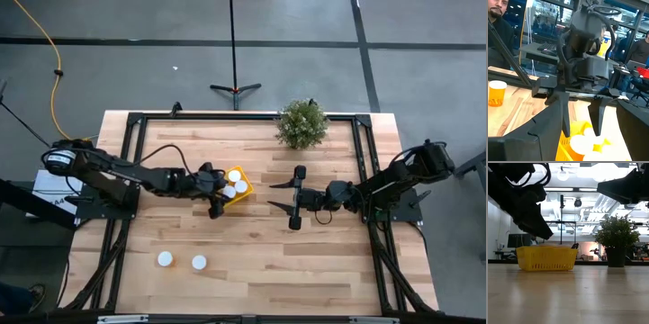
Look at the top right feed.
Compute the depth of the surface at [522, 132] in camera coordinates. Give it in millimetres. Approximately 63 mm.
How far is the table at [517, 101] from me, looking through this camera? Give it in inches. Approximately 19 in.
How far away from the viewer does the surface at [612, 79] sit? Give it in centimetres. Approximately 271 cm.
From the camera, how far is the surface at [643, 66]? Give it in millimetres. Approximately 2352 mm.
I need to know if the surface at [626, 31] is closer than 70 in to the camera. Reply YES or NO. NO.
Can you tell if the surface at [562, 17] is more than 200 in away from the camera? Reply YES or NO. NO.
